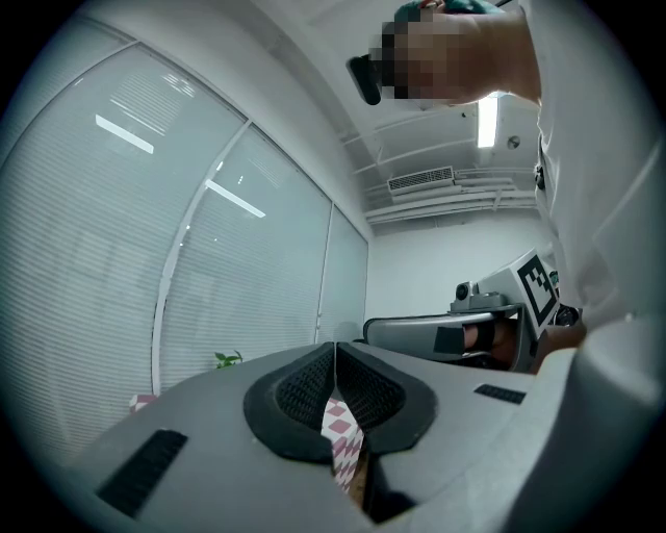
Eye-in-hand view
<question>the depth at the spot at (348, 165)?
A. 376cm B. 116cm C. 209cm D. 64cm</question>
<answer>C</answer>
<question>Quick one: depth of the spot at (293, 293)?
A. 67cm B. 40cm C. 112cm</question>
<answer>C</answer>
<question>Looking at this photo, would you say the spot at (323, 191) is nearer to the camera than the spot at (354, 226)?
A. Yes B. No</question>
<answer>A</answer>
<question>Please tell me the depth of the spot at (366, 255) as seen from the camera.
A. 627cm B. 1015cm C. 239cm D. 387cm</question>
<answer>C</answer>
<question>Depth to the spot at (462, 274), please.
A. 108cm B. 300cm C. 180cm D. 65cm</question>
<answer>C</answer>
